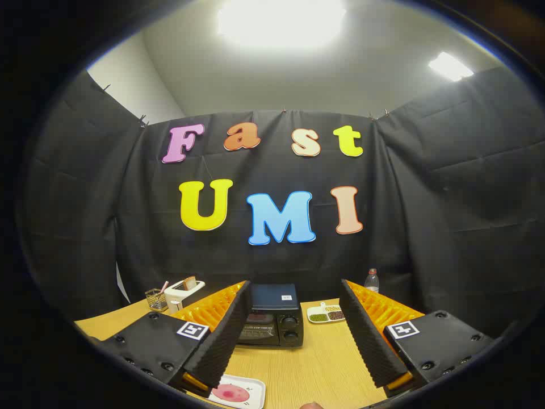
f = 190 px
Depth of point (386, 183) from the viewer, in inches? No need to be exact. It's 38 in away.
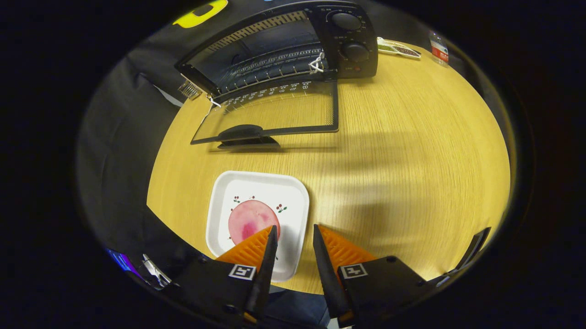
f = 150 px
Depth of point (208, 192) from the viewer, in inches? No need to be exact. It's 9 in away.
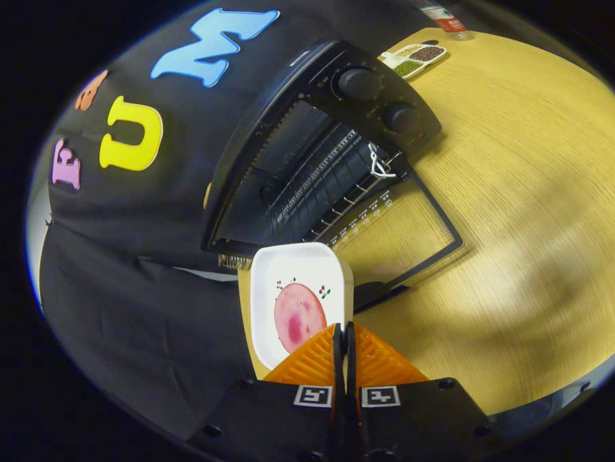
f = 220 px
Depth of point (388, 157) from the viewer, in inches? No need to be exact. It's 9 in away.
